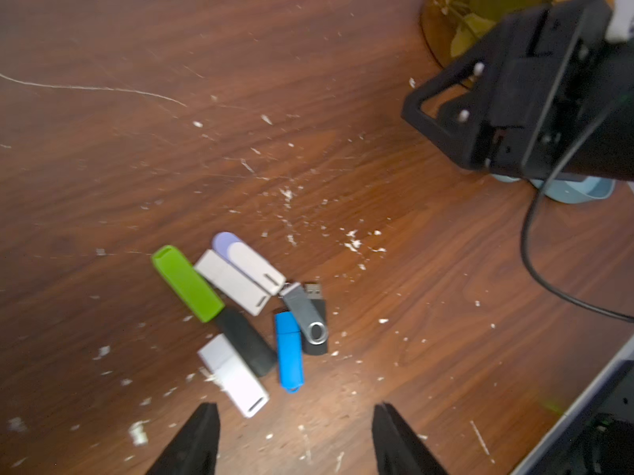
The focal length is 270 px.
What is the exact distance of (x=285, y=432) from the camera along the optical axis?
18.6 cm

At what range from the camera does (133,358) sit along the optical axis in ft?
0.550

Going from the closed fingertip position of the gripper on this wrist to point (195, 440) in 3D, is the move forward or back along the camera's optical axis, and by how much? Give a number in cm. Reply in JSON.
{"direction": "back", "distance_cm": 2.4}

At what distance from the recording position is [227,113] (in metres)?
0.232

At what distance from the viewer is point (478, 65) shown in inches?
6.79

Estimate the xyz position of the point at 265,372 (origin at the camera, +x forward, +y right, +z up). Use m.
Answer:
(0.187, -0.038, -0.093)

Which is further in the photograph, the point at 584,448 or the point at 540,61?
the point at 584,448

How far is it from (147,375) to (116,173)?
0.139 m

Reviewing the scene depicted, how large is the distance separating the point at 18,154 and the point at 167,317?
150mm

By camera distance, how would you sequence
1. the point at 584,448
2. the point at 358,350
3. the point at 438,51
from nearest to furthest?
the point at 358,350, the point at 584,448, the point at 438,51

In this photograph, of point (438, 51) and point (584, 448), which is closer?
point (584, 448)

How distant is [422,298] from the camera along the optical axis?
0.250 m

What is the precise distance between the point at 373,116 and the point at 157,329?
10.38 inches

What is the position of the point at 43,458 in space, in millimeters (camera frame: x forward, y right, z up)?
(141, -165, -124)

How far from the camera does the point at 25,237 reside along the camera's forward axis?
0.540ft

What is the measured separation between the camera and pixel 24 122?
18.1 cm

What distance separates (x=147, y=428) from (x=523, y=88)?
282 millimetres

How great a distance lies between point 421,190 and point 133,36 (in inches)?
11.32

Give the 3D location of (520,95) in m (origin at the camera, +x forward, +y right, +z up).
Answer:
(0.144, 0.100, 0.065)

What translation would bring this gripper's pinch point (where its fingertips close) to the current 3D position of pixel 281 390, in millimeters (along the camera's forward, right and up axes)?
(100, -20, -52)

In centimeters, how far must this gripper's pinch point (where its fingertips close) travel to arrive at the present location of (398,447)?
3.7

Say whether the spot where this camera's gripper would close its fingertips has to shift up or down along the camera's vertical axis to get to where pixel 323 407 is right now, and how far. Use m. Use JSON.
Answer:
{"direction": "down", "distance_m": 0.066}

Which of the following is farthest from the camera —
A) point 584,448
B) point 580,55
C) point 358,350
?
point 584,448

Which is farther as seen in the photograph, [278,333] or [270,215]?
[270,215]

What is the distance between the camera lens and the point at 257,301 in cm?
19.6

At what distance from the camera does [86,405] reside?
0.153 meters

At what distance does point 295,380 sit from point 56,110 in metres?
0.257
